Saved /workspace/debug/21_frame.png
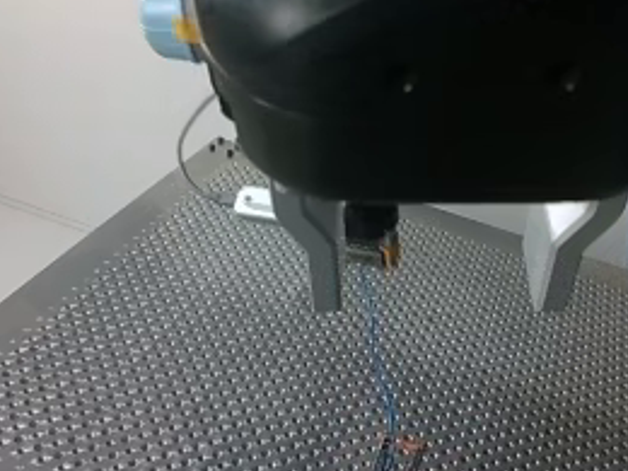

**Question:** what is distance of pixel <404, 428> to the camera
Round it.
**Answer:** Approx. 74 cm.

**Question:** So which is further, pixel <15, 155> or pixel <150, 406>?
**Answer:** Pixel <15, 155>.

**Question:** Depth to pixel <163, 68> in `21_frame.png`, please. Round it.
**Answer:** Approx. 172 cm.

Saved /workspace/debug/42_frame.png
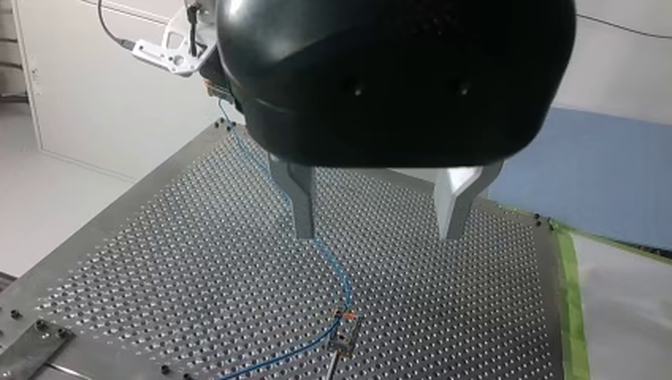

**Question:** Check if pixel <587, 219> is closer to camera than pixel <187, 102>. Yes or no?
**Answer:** Yes.

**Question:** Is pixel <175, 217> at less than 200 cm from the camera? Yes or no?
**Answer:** Yes.

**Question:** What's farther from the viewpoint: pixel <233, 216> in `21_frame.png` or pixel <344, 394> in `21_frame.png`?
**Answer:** Pixel <233, 216> in `21_frame.png`.

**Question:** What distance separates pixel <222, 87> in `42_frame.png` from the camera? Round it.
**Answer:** Approx. 78 cm.

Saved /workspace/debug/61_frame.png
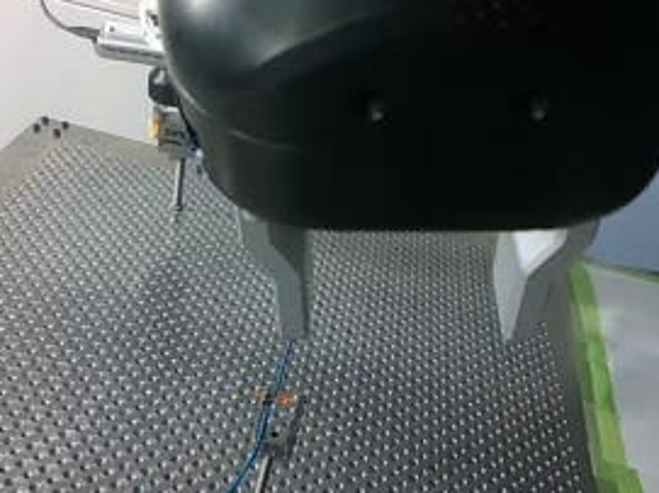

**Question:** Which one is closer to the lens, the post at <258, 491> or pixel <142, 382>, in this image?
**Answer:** The post at <258, 491>.

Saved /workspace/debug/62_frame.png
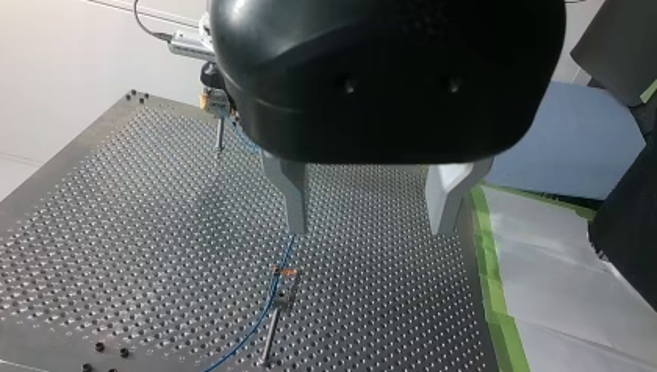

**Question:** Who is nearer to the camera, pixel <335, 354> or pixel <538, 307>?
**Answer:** Pixel <335, 354>.

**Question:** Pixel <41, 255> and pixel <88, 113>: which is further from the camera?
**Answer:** Pixel <88, 113>.

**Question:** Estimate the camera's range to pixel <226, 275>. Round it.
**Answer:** Approx. 72 cm.

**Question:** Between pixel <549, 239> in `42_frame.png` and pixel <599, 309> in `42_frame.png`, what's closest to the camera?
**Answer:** Pixel <599, 309> in `42_frame.png`.

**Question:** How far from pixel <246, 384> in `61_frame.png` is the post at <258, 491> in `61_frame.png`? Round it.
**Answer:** Approx. 19 cm.

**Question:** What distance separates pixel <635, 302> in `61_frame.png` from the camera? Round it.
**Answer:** Approx. 107 cm.

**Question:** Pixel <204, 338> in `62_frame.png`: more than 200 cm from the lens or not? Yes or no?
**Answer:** No.

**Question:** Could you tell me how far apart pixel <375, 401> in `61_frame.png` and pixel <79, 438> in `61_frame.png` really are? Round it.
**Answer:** Approx. 29 cm.

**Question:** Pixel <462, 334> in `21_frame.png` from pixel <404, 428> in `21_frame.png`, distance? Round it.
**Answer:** Approx. 18 cm.

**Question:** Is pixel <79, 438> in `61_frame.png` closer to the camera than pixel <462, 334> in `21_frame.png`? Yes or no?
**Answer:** Yes.

